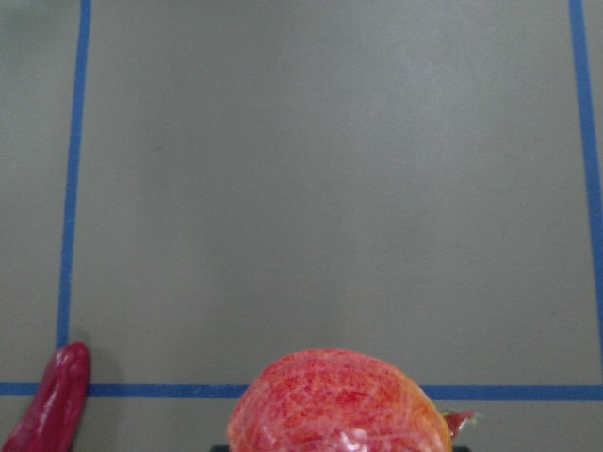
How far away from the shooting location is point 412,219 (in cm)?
32.1

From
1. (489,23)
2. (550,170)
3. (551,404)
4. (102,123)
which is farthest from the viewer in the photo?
(102,123)

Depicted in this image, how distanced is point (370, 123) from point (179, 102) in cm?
15.7

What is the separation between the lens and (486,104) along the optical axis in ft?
1.074

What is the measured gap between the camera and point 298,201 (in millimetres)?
334

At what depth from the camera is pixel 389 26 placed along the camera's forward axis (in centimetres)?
34.6

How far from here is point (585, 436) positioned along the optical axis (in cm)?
28.6

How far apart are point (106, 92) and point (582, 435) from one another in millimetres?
439

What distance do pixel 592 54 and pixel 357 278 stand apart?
0.243m

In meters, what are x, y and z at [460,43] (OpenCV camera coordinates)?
(0.123, -0.140, 0.337)

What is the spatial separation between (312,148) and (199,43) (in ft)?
0.440

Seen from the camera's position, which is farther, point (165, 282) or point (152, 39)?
point (152, 39)

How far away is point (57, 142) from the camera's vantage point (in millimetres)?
365

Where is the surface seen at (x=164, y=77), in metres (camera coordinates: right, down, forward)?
(-0.115, -0.123, 0.363)

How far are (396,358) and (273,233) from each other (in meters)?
0.127

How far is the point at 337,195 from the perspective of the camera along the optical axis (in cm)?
33.1

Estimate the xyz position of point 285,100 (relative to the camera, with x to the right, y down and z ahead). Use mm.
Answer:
(-13, -99, 347)

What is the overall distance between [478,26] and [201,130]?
0.232 metres

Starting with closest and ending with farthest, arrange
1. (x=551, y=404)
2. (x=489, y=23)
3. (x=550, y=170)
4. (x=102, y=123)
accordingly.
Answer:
(x=551, y=404), (x=550, y=170), (x=489, y=23), (x=102, y=123)

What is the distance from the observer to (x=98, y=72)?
371 mm

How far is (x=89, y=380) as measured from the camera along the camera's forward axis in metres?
0.330

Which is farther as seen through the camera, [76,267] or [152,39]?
[152,39]

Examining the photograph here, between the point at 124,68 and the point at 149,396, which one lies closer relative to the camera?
the point at 149,396
